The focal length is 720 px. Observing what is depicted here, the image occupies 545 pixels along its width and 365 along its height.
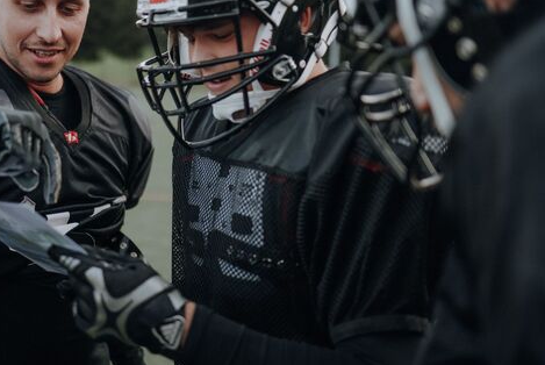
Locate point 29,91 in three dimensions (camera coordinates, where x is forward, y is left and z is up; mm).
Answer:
(2290, 796, 298)

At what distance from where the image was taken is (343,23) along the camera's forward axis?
5.18 feet

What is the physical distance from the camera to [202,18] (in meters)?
1.72

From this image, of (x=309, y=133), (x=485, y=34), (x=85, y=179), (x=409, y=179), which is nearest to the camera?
(x=485, y=34)

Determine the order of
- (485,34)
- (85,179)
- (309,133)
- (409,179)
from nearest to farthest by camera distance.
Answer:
(485,34) < (409,179) < (309,133) < (85,179)

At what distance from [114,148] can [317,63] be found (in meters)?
0.87

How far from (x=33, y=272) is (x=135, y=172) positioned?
0.57 metres

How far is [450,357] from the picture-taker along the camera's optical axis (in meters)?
1.09

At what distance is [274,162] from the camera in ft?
5.33

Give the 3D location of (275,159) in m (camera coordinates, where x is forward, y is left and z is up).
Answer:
(1.63, -0.01, 0.05)

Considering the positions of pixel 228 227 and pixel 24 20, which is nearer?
pixel 228 227

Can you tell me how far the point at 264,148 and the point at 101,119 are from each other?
0.97 meters

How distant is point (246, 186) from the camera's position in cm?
165

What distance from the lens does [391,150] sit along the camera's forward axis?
134cm

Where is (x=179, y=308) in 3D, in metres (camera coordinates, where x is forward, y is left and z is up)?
(1.36, 0.18, -0.24)

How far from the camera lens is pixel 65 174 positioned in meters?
2.23

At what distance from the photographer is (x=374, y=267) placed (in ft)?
4.49

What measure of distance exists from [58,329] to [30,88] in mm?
786

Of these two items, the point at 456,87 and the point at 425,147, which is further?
the point at 425,147

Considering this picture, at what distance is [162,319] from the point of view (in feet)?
4.39

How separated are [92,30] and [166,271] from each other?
3679 centimetres

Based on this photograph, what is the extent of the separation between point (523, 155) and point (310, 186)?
796mm
